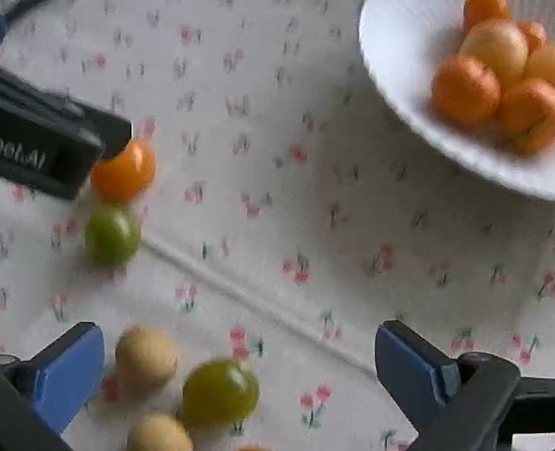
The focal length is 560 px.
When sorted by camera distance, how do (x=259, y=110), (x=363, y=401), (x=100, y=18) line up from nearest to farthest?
1. (x=363, y=401)
2. (x=259, y=110)
3. (x=100, y=18)

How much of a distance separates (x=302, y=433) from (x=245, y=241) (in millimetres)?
98

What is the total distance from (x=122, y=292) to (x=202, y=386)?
70 mm

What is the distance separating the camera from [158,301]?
0.836ft

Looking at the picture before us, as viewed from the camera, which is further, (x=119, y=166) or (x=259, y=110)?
(x=259, y=110)

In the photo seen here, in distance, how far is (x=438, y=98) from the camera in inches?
10.89

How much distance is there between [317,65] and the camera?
1.127ft

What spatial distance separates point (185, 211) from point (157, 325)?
0.064 metres

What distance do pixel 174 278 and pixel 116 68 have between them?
161 mm

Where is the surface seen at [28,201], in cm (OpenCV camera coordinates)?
(-13.7, -1.3, 28.4)

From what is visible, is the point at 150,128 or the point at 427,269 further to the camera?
the point at 150,128

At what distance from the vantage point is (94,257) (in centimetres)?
25.6

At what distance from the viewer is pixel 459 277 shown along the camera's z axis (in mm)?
263

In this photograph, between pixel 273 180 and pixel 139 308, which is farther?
pixel 273 180

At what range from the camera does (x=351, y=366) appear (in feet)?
0.783

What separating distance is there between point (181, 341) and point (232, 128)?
13.0cm

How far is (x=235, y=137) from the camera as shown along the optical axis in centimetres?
31.0

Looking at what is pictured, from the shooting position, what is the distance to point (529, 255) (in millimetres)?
268

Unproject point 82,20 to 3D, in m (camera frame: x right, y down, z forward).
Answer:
(-0.143, -0.151, 0.373)

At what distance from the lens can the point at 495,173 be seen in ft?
0.805

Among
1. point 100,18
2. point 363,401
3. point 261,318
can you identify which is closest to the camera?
point 363,401

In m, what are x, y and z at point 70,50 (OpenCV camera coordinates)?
(-0.143, -0.122, 0.354)

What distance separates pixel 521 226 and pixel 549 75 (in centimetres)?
8.6
